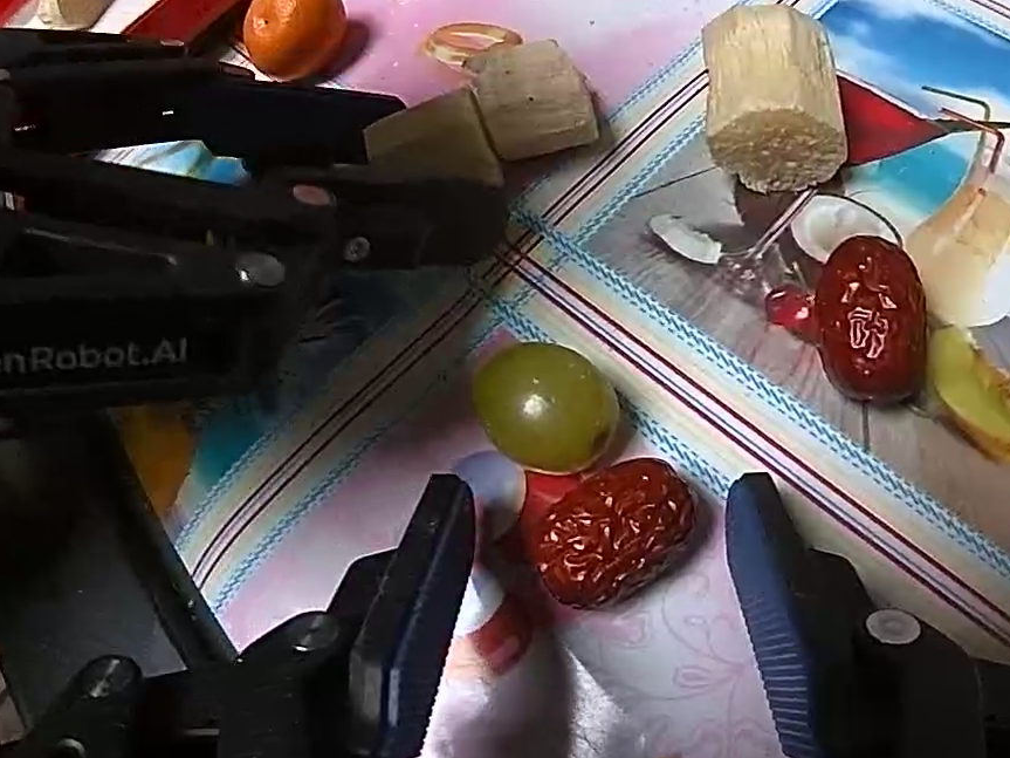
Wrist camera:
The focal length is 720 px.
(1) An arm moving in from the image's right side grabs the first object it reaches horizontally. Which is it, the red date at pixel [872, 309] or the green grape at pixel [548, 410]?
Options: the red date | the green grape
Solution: the red date
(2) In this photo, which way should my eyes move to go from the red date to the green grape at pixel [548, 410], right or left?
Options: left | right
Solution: left
